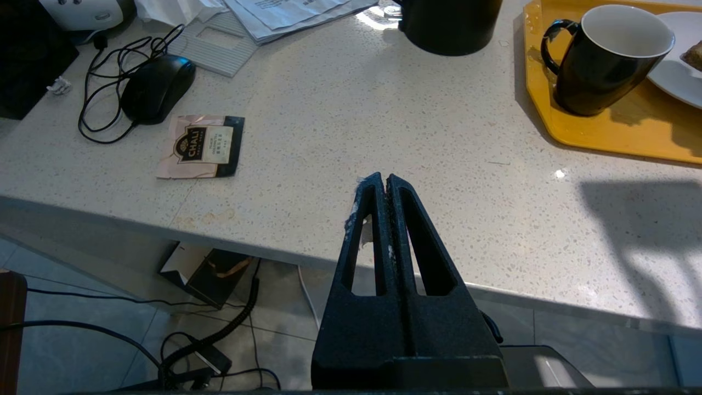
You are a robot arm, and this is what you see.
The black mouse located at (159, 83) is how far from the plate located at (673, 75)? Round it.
67cm
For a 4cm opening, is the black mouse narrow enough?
no
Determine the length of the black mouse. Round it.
11cm
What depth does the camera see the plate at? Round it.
45cm
